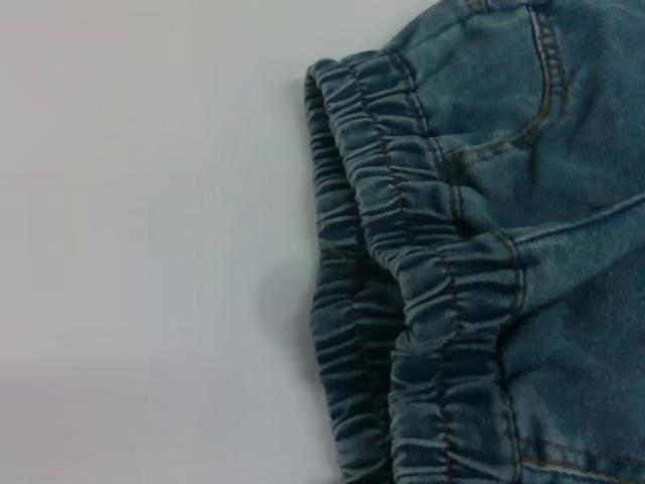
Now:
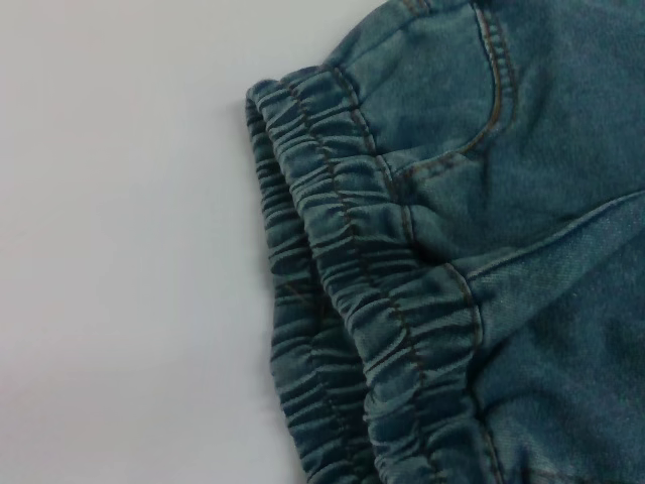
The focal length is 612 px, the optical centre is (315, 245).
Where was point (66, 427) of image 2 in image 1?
[112, 363]
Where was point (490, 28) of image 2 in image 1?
[543, 31]
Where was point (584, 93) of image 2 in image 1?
[631, 97]
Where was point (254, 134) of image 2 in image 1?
[311, 109]
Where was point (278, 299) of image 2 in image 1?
[323, 262]
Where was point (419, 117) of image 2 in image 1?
[471, 106]
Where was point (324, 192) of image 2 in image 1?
[376, 165]
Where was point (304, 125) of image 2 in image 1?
[361, 103]
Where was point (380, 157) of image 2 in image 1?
[432, 139]
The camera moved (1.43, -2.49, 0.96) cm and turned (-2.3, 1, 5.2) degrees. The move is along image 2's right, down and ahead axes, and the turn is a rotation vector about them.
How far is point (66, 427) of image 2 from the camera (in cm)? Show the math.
Same point in image 1: (112, 363)
Lens distortion: small
With the camera's turn undone = (112, 363) rotated by (2.3, -1, -5.2) degrees = (112, 357)
Parallax in y = 357 - 427 = -70 px
Pixels from centre = 357 - 245 = 112 px
Depth = (focal length * move down - pixels from centre * move ahead) / parallax = (612 * (-2.49) - 112 * 0.96) / (-70) = (-1523.88 - 107.52) / (-70) = -1631.4 / (-70) = 23.3 cm
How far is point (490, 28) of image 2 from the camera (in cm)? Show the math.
Same point in image 1: (543, 31)
Lens distortion: small
With the camera's turn undone = (543, 31) rotated by (2.3, -1, -5.2) degrees = (513, -15)
Parallax in y = -15 - 28 = -43 px
Pixels from centre = -15 - 245 = -260 px
Depth = (focal length * move down - pixels from centre * move ahead) / parallax = (612 * (-2.49) - (-260) * 0.96) / (-43) = (-1523.88 - (-249.6)) / (-43) = -1274.28 / (-43) = 29.6 cm
